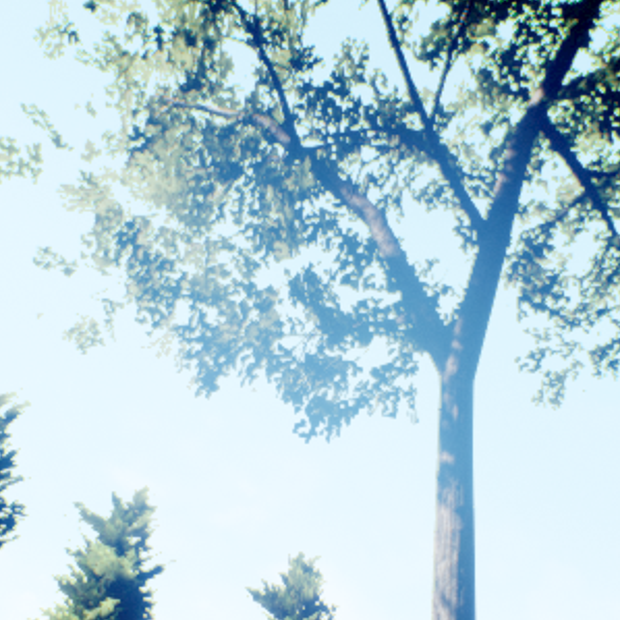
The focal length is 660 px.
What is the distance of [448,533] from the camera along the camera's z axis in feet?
26.5

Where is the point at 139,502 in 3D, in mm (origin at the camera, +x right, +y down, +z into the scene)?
(-5889, 6811, 22106)

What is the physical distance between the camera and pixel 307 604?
2685 cm

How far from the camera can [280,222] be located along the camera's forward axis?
1216 centimetres

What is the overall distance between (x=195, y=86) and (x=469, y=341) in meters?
5.71

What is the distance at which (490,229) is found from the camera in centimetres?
1094

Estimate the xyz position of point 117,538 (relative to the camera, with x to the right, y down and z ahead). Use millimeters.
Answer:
(-6334, 7599, 20751)

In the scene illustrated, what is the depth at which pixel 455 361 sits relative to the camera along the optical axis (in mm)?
9814

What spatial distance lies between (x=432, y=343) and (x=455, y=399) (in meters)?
1.16

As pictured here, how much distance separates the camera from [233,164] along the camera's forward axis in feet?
53.5

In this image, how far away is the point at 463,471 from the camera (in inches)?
341

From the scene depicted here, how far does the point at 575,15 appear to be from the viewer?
12.3 m

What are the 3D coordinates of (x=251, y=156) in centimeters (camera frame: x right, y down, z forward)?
(-122, -303, 1473)

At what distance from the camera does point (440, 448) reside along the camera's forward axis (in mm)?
9023
